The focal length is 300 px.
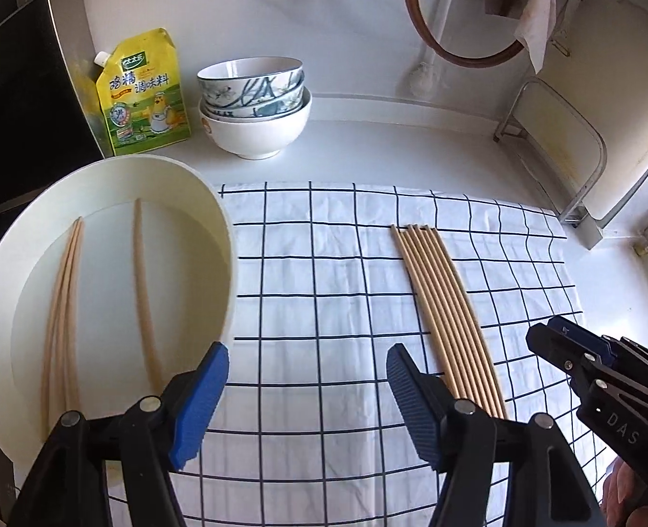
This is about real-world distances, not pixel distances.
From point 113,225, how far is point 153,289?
0.10 m

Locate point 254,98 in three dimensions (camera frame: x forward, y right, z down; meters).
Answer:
(0.251, -0.066, -0.163)

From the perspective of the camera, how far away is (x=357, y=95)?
1.299 ft

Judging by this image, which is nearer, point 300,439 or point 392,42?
point 300,439

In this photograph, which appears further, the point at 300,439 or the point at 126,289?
the point at 126,289

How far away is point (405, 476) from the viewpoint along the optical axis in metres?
0.18

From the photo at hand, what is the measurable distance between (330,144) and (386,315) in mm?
250

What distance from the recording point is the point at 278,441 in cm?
19.0

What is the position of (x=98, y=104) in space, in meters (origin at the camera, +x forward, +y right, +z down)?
(0.272, -0.307, -0.226)

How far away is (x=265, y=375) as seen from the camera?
0.22 meters

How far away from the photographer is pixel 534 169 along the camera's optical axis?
0.40 m

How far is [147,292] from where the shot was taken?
8.50 inches

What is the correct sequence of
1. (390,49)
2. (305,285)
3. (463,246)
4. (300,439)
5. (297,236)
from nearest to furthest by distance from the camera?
(300,439), (305,285), (297,236), (463,246), (390,49)

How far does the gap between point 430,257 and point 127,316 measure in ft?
0.95

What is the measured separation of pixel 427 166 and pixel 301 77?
0.21 m

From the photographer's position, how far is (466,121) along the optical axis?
0.44 meters

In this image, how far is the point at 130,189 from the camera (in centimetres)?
25.0

